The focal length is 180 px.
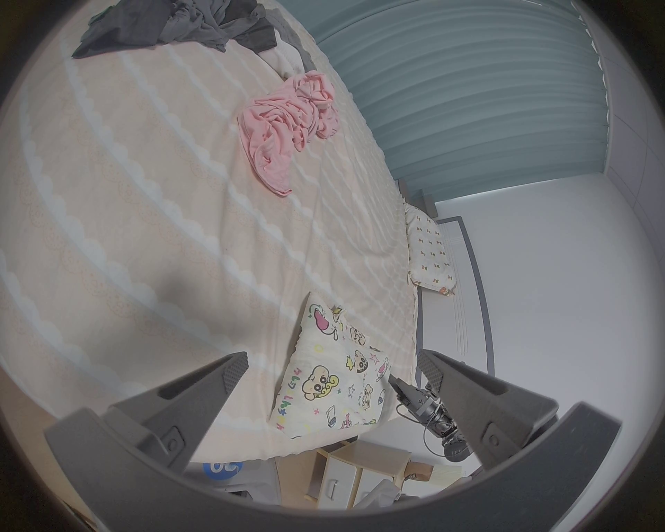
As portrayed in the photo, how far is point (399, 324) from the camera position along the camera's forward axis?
2.217 feet

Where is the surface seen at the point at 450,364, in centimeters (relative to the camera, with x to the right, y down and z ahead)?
(5.2, 4.3, 6.4)

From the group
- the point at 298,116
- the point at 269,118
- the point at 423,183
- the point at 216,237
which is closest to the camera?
the point at 216,237

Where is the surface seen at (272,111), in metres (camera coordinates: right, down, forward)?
(-0.094, -0.246, 0.221)

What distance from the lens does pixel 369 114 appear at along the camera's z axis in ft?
3.500

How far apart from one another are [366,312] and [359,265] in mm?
124

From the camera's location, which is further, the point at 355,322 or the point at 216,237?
the point at 355,322

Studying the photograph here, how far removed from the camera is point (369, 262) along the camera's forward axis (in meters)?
0.499

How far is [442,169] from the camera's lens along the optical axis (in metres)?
1.347

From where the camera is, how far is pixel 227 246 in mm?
181

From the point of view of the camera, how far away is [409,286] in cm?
97.9

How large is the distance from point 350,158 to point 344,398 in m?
0.629

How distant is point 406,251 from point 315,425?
1.007 m

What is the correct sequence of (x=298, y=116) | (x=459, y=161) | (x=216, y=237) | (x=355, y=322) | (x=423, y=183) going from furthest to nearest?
(x=423, y=183) → (x=459, y=161) → (x=355, y=322) → (x=298, y=116) → (x=216, y=237)

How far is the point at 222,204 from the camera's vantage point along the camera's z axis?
0.180m

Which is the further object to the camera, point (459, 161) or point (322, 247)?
point (459, 161)

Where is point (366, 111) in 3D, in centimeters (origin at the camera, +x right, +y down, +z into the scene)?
(26.1, -113.4, 104.5)

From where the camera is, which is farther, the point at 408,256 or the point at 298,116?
the point at 408,256

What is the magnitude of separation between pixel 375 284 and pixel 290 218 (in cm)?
34.5

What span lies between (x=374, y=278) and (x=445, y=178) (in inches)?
61.54

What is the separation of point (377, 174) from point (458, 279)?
2.947 feet

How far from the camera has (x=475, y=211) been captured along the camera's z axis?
129.3 centimetres

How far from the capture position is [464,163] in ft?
3.976
